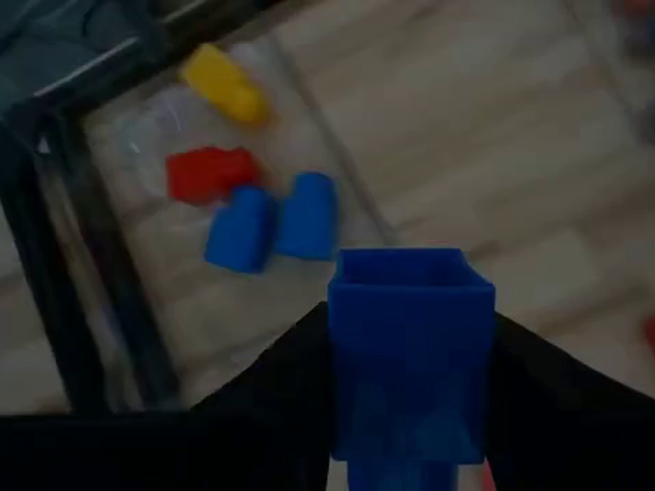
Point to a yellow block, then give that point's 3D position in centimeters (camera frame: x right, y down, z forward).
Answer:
[227,83], at (-6.9, -11.3, 31.5)

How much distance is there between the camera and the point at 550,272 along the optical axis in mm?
283

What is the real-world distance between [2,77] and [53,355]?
0.234m

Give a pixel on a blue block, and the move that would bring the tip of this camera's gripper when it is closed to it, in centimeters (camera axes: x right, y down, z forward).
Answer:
(411, 340), offset (-0.4, -0.2, -2.7)

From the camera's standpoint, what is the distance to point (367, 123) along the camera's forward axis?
324mm

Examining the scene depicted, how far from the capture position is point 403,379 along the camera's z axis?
8.3cm

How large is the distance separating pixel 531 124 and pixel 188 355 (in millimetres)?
301

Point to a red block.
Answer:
[209,173]

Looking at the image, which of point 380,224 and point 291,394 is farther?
point 380,224

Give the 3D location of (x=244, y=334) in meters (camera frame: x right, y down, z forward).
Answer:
(-0.060, 0.066, 0.333)

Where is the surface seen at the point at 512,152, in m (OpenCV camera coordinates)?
(0.128, -0.065, 0.296)

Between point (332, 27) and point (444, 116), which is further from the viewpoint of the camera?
point (332, 27)

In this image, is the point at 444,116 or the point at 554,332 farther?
the point at 444,116

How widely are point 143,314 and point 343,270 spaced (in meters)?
0.295

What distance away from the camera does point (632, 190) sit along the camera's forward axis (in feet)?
0.901

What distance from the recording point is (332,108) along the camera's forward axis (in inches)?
13.08

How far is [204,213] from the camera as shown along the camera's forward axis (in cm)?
35.1

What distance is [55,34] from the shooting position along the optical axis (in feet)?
1.218

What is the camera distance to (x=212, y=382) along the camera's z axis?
336 mm

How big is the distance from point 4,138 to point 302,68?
0.252 metres
